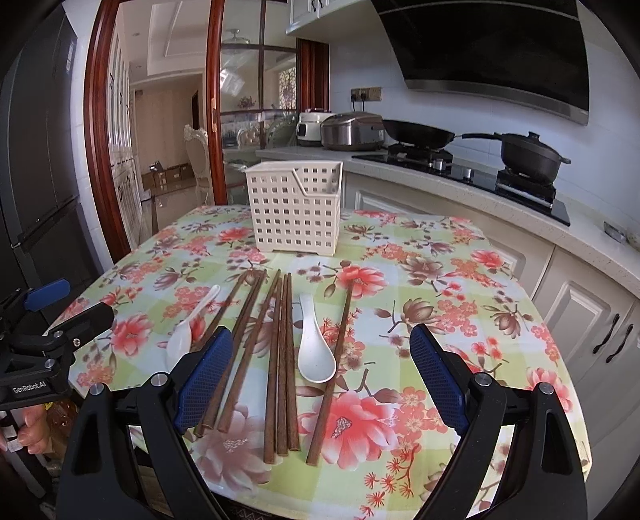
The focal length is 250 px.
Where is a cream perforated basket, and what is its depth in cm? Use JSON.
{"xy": [296, 208], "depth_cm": 38.0}
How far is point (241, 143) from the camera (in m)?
1.44
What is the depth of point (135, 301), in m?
0.31
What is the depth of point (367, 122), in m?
1.07
